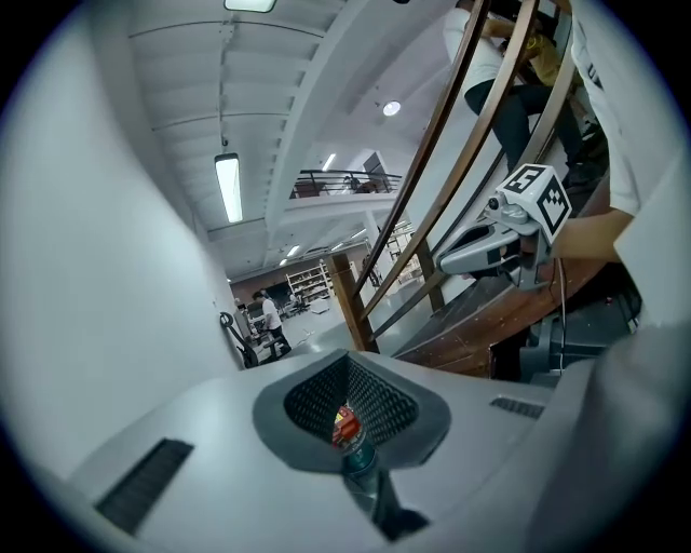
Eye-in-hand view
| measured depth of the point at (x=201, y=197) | 59 inches |
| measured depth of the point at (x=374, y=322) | 124 inches |
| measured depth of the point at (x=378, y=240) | 37 inches |
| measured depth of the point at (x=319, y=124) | 42 inches |
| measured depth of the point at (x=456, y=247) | 8 inches |
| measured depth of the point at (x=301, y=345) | 120 inches |
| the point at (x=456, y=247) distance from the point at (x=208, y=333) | 70 inches |
